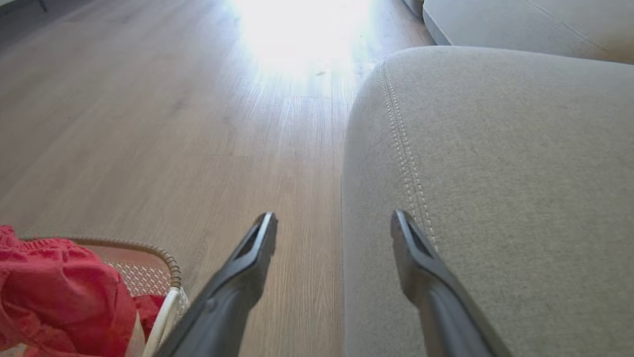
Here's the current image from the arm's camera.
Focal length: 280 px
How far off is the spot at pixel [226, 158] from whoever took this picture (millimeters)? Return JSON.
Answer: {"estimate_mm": 700}
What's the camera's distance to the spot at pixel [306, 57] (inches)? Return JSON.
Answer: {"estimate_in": 42.7}
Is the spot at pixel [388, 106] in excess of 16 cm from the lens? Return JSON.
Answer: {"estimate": true}
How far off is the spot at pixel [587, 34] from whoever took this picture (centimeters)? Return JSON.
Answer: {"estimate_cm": 49.2}
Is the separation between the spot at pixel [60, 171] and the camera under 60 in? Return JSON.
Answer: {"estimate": true}
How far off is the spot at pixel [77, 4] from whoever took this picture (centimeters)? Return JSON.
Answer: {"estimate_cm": 144.2}
